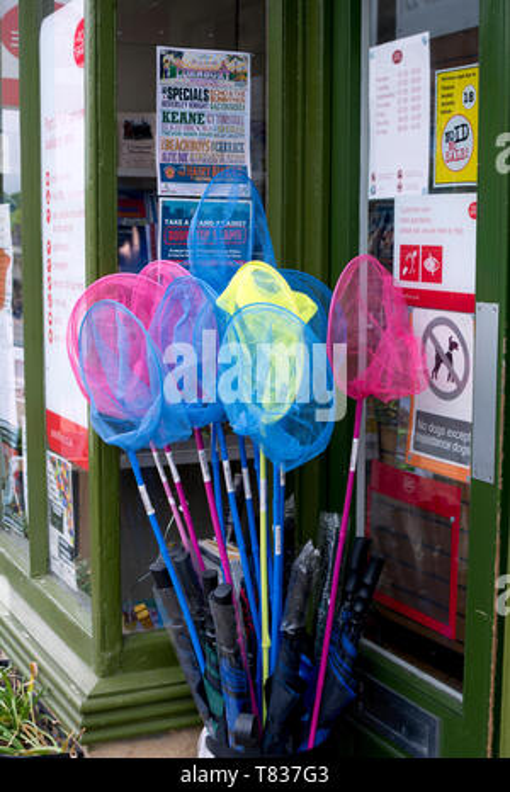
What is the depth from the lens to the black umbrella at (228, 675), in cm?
242.8
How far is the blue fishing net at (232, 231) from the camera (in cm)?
265.4
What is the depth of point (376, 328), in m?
2.475
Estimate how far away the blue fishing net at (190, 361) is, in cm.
246.1
